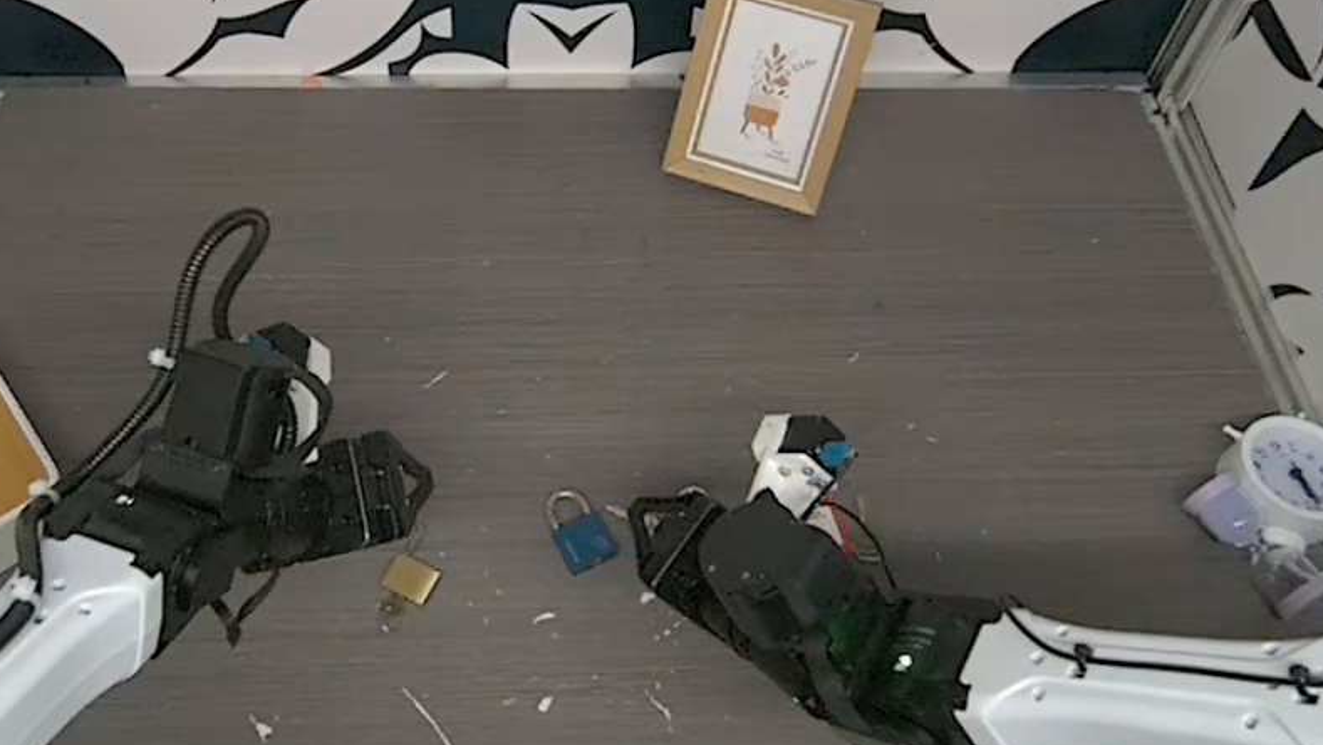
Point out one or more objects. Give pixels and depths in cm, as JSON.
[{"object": "brass padlock", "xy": [415, 579], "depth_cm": 92.3}, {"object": "wooden picture frame", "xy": [762, 103], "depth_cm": 112.8}]
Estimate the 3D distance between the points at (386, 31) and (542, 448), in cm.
46.2
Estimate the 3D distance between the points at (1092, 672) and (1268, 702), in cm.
7.6
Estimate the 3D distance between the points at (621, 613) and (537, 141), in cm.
47.6
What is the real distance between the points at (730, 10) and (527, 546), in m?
0.489
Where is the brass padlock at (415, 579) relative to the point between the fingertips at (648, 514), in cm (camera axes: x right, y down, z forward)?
-16.3, 6.1, 6.0
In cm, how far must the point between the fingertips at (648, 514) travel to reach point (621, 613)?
9.5
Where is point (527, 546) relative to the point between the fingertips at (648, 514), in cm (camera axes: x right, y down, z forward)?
-8.1, 4.0, 7.1
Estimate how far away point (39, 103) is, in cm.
124.4
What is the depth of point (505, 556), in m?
0.926
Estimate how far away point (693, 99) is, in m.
1.130
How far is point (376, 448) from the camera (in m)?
0.791
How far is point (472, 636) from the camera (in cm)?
89.9
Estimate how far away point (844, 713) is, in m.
0.643
